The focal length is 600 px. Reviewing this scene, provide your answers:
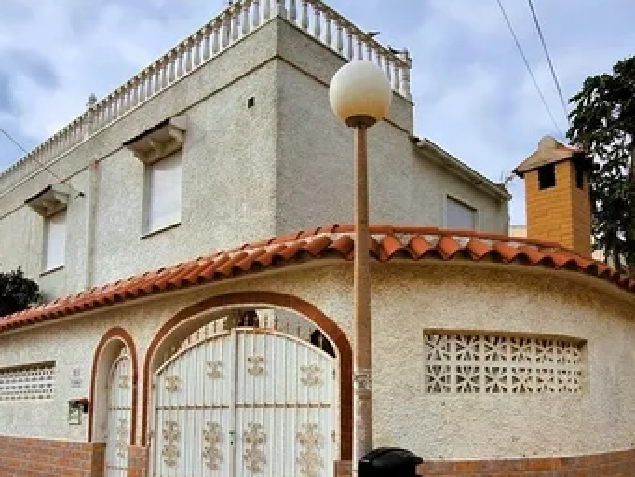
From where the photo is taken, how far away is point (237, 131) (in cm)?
994

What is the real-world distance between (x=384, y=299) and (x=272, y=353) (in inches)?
50.1

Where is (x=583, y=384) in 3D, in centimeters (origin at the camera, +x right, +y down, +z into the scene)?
(263, 145, 559)

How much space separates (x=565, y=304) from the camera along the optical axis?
5.58 meters

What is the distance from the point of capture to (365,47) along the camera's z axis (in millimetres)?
11584

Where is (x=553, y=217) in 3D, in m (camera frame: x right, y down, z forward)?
(3.22, -0.24, 8.08)

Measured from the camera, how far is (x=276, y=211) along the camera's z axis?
890 centimetres

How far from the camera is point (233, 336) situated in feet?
19.7

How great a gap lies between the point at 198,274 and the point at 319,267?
1.36m

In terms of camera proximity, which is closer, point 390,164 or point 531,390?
point 531,390

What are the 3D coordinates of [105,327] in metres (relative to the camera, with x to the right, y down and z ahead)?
(-2.72, 1.19, 7.79)

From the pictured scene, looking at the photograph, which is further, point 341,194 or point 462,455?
point 341,194

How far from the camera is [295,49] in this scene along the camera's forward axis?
996cm

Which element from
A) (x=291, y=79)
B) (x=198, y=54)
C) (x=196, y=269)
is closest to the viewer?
(x=196, y=269)

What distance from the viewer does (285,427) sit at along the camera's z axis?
5.37 metres

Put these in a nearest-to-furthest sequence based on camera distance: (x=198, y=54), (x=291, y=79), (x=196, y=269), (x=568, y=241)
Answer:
(x=196, y=269), (x=568, y=241), (x=291, y=79), (x=198, y=54)

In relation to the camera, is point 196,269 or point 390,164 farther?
point 390,164

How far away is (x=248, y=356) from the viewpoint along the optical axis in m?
5.84

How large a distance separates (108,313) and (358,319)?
15.0 feet

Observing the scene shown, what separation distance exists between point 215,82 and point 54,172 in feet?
19.4

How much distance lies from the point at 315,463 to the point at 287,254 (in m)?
1.86

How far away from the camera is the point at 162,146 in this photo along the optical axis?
440 inches

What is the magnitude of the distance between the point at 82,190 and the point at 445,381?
1042cm
